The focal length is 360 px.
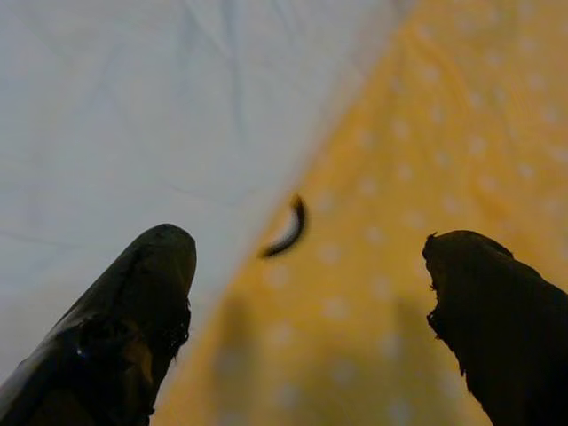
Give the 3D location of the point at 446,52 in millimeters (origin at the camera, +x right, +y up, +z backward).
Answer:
(104, 100, -230)

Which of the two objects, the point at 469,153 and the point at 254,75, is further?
the point at 254,75

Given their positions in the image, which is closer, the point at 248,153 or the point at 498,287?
the point at 498,287

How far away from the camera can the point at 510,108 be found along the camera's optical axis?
0.22 m

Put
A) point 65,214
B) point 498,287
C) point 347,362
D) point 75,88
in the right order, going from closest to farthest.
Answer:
point 498,287, point 347,362, point 65,214, point 75,88

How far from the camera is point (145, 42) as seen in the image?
0.26 metres

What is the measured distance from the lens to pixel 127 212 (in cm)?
19.6

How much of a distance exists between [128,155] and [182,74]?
0.07 m

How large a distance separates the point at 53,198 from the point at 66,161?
0.03m

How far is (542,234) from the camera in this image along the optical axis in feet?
0.61

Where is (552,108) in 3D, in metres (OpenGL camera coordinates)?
(0.160, 0.060, -0.214)

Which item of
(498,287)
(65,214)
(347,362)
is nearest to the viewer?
(498,287)

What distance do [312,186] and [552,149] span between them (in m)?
0.14

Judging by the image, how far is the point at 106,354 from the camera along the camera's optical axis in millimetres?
60

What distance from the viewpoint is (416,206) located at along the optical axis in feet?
0.62

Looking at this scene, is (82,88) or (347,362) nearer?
(347,362)

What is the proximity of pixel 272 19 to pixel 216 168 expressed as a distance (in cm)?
15.0

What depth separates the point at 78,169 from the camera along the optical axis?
8.15 inches

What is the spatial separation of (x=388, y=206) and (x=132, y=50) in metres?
0.21

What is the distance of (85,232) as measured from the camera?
0.19 meters

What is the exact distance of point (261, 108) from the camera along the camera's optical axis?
0.24m

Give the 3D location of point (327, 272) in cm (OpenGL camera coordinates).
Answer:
(2.1, -3.0, -17.2)

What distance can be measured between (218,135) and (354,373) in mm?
154
